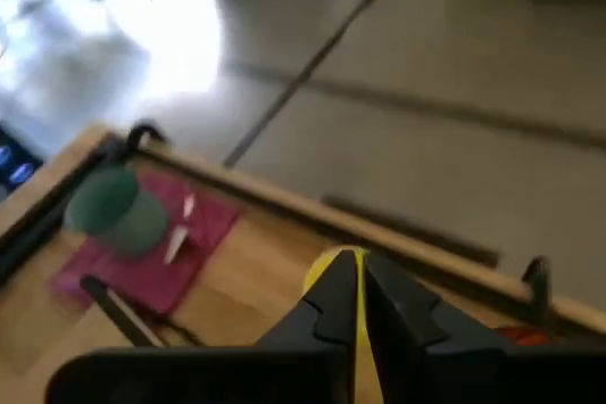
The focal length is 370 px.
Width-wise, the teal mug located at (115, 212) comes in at 139 millimetres.
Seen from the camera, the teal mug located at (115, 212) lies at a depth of 515 millimetres.
